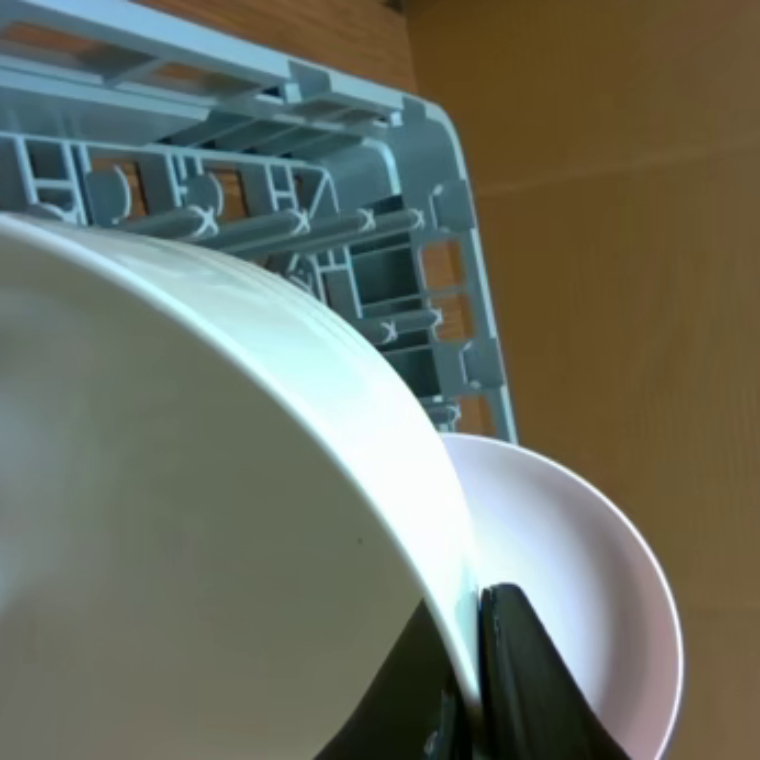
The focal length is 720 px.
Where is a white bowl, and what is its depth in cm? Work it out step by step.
Location: (563, 548)
Opposite edges: (456, 435), (680, 697)
Size in pixels = √((680 - 456)² + (697 - 435)²) = 345 px
True size ≈ 13.3 cm
Distance from the camera = focal length · true size / size in pixels = 720 · 13.3 / 345 = 27.8 cm
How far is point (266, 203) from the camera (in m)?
0.387
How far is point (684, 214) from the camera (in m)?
0.542
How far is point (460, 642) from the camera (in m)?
0.072
